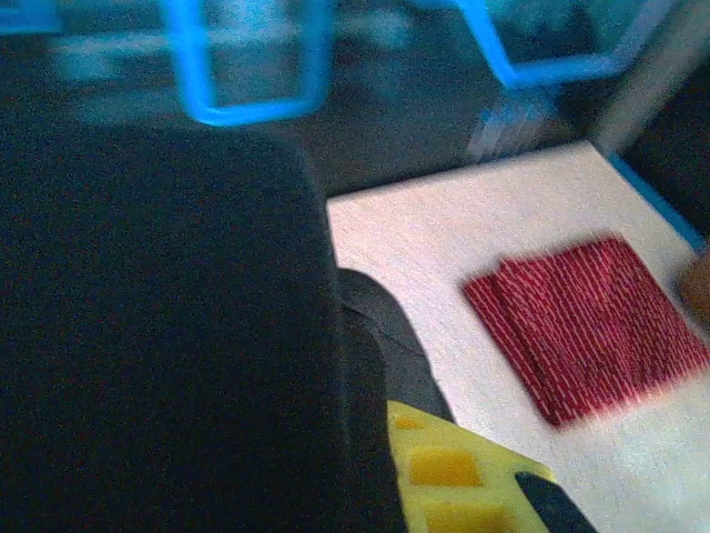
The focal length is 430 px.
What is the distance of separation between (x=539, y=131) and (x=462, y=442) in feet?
2.323

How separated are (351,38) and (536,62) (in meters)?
0.275

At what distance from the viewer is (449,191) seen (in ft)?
2.066

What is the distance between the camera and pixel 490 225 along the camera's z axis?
603 mm

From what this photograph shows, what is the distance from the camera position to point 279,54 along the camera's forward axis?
1.316 ft

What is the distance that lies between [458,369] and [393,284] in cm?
12.4

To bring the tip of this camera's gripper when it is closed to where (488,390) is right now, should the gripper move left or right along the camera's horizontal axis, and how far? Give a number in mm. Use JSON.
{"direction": "right", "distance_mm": 143}

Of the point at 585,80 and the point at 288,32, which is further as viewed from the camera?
the point at 585,80

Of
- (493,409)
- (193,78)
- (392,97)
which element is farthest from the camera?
(392,97)

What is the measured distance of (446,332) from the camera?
0.497 meters

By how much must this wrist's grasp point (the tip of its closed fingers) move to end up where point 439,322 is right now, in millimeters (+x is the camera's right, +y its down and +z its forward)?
(97, 32, 410)

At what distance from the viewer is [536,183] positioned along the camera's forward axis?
2.193 feet

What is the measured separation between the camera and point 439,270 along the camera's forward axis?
54.6cm

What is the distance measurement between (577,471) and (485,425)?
0.099 meters

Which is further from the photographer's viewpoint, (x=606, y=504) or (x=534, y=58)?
(x=534, y=58)

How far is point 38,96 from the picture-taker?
1.124ft

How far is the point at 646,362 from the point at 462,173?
346 mm

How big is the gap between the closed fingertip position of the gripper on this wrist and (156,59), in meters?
0.376

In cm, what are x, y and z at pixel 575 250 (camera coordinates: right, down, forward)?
(28.6, -2.0, 55.8)

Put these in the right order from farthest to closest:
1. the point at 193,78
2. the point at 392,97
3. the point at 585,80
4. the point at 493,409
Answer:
the point at 585,80, the point at 392,97, the point at 493,409, the point at 193,78

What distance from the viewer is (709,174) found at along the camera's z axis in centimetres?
63.6

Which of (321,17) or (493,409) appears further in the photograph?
(493,409)

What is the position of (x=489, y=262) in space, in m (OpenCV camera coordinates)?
(0.176, -0.004, 0.565)

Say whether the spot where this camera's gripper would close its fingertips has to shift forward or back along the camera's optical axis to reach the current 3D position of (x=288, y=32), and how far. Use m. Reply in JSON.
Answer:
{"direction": "forward", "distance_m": 0.295}

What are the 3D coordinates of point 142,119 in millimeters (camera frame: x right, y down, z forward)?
(-195, -135, 394)

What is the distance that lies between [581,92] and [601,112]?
96 mm

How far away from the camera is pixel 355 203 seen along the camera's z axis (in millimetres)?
590
